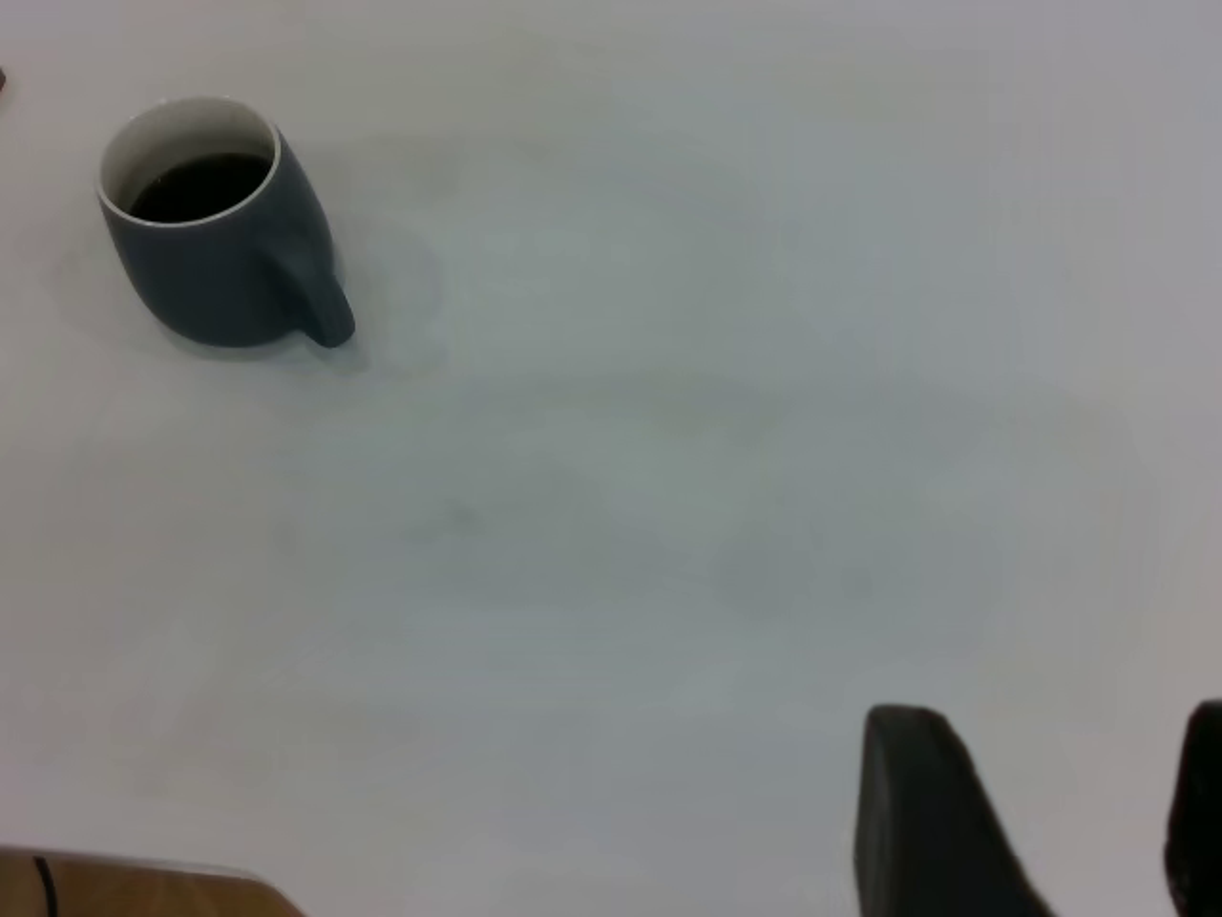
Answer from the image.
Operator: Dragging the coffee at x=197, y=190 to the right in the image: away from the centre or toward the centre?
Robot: Toward the centre.
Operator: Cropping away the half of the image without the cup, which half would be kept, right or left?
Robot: Left.
